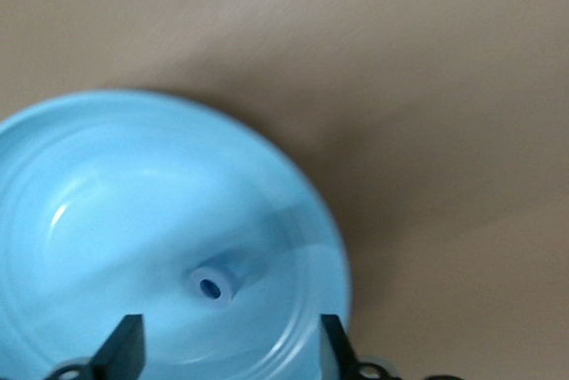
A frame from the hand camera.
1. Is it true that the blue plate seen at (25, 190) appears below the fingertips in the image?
No.
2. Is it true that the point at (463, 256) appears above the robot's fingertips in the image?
Yes.
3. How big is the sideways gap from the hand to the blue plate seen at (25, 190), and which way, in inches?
Left: 3.9 in.
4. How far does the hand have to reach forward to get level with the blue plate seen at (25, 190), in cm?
Approx. 2.1 cm.
